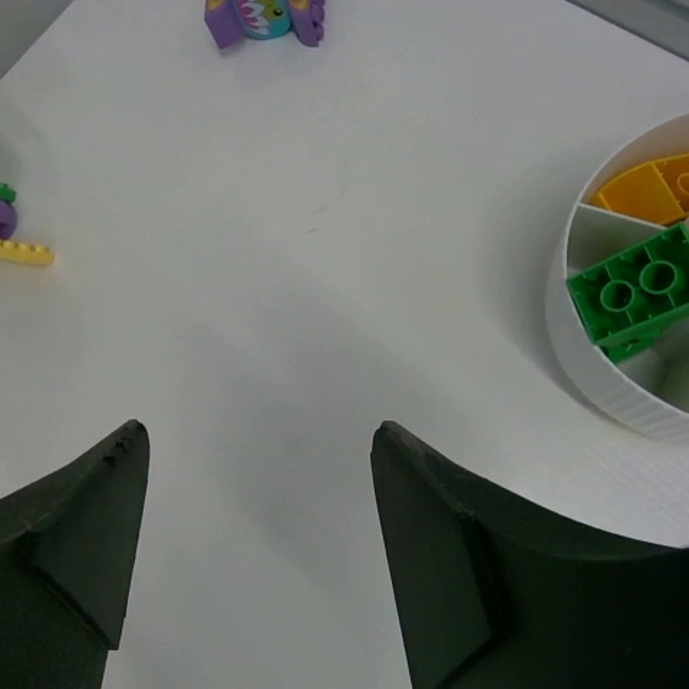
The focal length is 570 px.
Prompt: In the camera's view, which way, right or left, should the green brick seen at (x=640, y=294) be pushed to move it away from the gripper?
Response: right

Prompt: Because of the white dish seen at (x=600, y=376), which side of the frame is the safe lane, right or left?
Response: left

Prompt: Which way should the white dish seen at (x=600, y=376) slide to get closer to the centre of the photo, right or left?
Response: left

